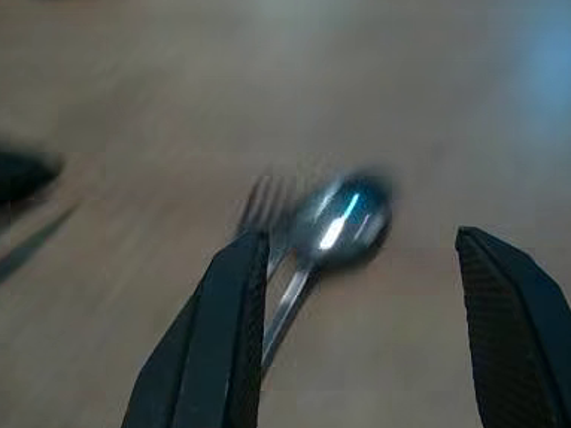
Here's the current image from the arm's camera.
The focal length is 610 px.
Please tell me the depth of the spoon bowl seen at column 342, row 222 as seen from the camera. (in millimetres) Maybe 240 mm.
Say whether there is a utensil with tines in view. Yes, there is.
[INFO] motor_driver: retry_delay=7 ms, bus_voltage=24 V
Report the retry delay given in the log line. 7 ms
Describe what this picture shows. A blurry view past two dark gripper fingers shows a metal spoon and fork lying together on a light brownish surface, with dark objects partly visible at the left edge.
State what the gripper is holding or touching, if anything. The gripper is open and doesn't appear to be holding anything.
